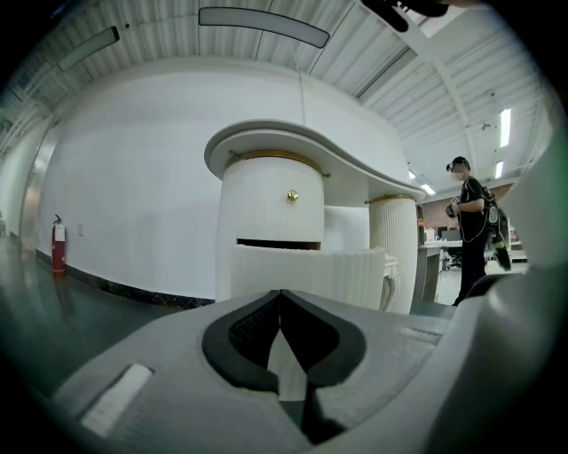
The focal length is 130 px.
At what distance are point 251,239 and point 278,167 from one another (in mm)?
200

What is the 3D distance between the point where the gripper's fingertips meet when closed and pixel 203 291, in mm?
823

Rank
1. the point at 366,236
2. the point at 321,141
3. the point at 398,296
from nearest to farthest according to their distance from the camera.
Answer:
the point at 321,141
the point at 398,296
the point at 366,236

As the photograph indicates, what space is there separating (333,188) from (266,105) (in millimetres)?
1020

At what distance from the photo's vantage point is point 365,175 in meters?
0.44

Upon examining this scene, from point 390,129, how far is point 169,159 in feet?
10.13

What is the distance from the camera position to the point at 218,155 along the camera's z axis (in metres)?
0.37

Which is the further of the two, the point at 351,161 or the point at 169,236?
the point at 169,236

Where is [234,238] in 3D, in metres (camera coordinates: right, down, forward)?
(-0.121, 0.035, 0.334)

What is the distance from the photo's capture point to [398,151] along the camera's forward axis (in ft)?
5.17

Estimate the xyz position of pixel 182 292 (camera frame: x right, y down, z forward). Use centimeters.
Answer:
(-59.6, 40.2, 64.8)

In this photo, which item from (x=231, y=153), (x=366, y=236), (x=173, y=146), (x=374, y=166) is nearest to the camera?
(x=231, y=153)

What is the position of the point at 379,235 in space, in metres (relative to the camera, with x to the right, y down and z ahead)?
(0.540, 0.056, 0.646)

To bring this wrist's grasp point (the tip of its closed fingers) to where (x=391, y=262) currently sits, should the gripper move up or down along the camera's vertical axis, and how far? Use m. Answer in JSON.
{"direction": "down", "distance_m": 0.112}

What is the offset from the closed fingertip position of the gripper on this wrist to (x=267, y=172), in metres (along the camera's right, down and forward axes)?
(-0.045, -0.191, 0.222)

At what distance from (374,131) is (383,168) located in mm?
625

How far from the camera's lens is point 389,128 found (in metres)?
1.63

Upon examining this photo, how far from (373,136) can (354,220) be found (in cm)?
128.8

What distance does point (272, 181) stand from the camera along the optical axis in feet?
1.08

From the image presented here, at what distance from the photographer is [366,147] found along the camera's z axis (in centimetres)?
127.5

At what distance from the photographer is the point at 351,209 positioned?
1072 mm

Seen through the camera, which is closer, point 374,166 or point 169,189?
point 169,189

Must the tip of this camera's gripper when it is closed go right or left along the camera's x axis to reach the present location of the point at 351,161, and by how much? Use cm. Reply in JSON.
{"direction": "right", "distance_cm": 22.4}

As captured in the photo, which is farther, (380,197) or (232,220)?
(380,197)

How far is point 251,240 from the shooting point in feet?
1.06

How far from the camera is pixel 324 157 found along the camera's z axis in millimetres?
367

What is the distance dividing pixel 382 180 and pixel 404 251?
0.38 metres
